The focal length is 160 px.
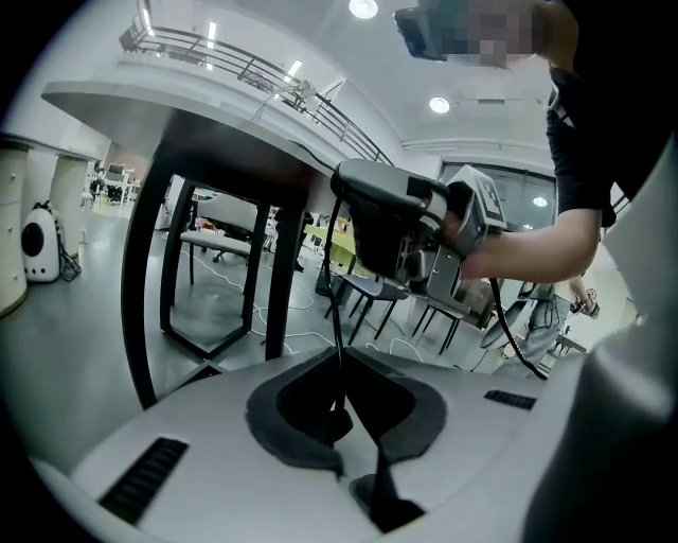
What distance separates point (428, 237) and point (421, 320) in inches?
68.59

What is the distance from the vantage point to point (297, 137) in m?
2.554

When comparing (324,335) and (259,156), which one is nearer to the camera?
(259,156)

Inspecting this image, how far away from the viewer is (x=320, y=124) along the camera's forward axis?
2877 millimetres

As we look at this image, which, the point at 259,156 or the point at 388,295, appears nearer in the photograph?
the point at 259,156

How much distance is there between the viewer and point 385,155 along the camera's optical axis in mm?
4114

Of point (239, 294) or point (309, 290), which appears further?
point (309, 290)

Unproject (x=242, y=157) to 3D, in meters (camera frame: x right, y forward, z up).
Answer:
(-0.150, 0.197, 0.177)

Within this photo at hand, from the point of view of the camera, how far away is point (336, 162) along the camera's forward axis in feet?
10.612

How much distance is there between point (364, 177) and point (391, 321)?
1.891m

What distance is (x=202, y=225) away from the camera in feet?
8.404

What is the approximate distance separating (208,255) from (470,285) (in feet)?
17.381

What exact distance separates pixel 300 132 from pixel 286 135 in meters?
0.281

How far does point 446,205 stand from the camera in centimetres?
13.1

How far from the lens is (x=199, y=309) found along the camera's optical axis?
2.606 ft

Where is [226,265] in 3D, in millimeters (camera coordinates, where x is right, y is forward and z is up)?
(-1246, 1572, 60)

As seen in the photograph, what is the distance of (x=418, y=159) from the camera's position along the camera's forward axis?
4.448 m
